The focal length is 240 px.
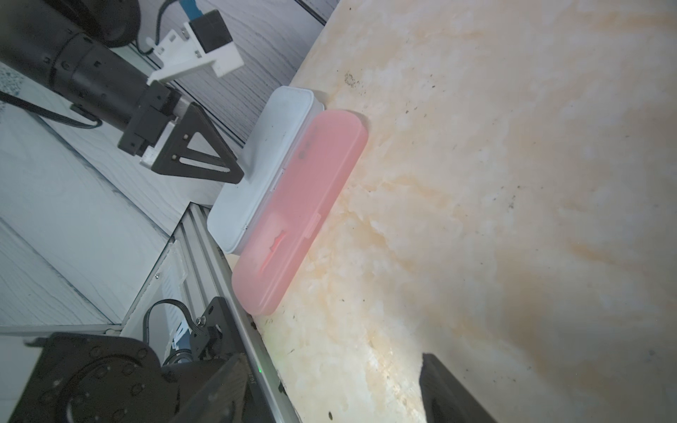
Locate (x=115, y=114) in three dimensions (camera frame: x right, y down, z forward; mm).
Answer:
(-198, -89, 214)

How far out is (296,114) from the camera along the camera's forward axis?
0.882 ft

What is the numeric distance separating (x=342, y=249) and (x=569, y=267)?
14.7 centimetres

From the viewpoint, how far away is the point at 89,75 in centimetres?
19.9

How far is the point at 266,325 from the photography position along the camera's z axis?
0.238 metres

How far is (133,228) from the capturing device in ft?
1.317

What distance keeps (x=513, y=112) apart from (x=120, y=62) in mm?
323

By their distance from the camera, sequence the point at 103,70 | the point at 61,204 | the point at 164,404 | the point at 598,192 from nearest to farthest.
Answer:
the point at 598,192
the point at 164,404
the point at 103,70
the point at 61,204

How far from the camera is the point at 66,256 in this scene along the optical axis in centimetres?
38.0

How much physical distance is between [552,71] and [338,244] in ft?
0.621

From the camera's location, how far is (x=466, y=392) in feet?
0.234

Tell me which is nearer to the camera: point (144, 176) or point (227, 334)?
point (227, 334)

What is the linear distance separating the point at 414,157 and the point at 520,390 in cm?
15.3

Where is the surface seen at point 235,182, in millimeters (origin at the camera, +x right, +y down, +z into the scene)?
(-117, -41, 280)

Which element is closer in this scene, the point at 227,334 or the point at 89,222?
the point at 227,334

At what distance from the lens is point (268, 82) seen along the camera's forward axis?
15.80 inches

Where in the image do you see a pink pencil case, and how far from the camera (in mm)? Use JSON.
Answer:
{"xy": [301, 205], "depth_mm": 236}

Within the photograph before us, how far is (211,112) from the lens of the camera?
38.8cm
